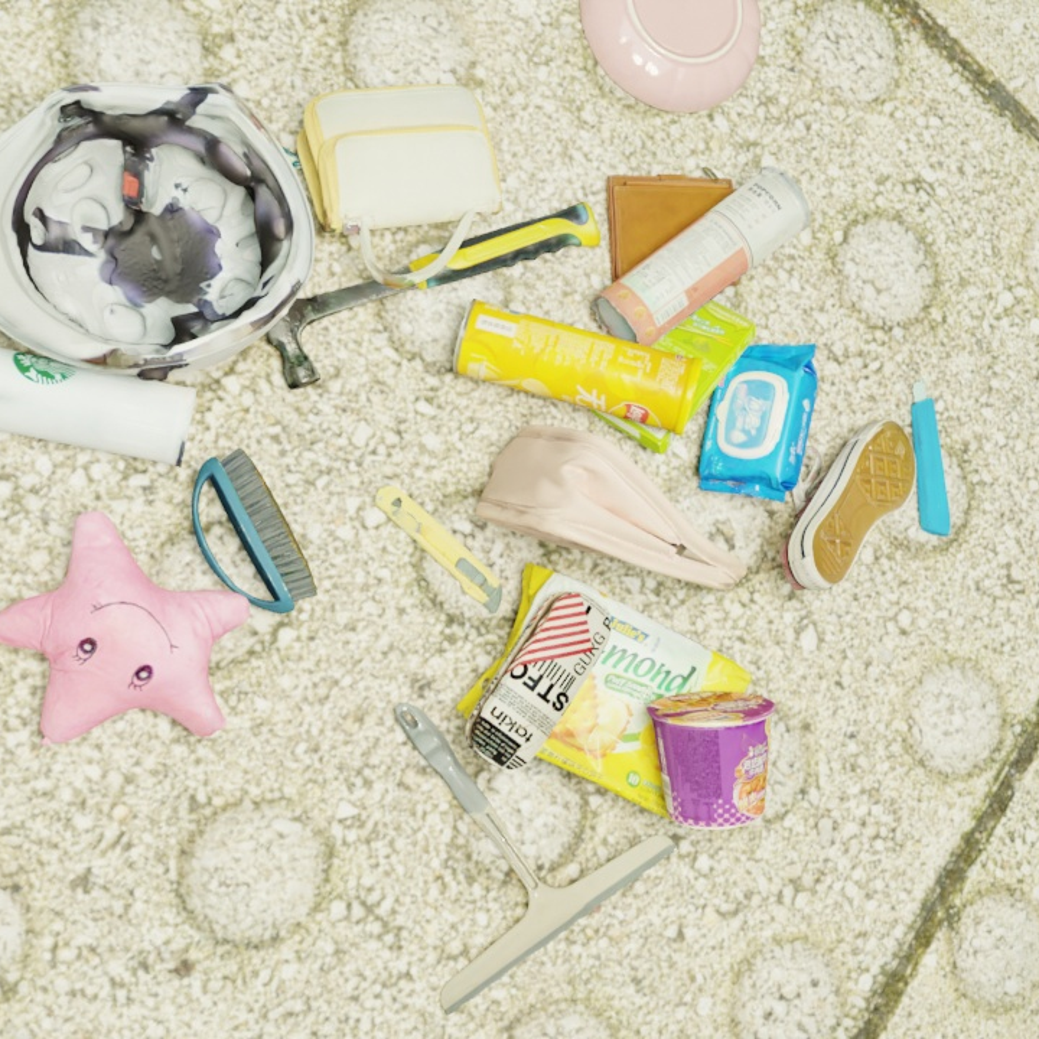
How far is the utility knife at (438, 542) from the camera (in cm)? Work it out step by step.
Edge pixels: (381, 488), (500, 604)
Actual size across the line of sight ~ 14.8 cm
Size in the image = sqrt((500 - 381)**2 + (604 - 488)**2) = 166 px
Focal length ~ 1320 px
Depth = focal length * actual size / size in the image = 1320 * 14.8 / 166 = 117.7 cm
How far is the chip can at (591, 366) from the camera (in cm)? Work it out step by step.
Edge pixels: (459, 333), (694, 396)
Actual size across the line of sight ~ 21.6 cm
Size in the image = sqrt((694 - 459)**2 + (396 - 333)**2) = 243 px
Depth = focal length * actual size / size in the image = 1320 * 21.6 / 243 = 117.3 cm
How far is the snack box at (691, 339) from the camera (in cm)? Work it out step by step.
Edge pixels: (728, 307), (625, 435)
Actual size across the line of sight ~ 15.4 cm
Size in the image = sqrt((728 - 625)**2 + (435 - 307)**2) = 164 px
Depth = focal length * actual size / size in the image = 1320 * 15.4 / 164 = 124.0 cm
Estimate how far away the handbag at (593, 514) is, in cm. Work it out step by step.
Edge pixels: (486, 483), (745, 565)
Actual size across the line of sight ~ 23.8 cm
Size in the image = sqrt((745 - 486)**2 + (565 - 483)**2) = 272 px
Depth = focal length * actual size / size in the image = 1320 * 23.8 / 272 = 115.5 cm
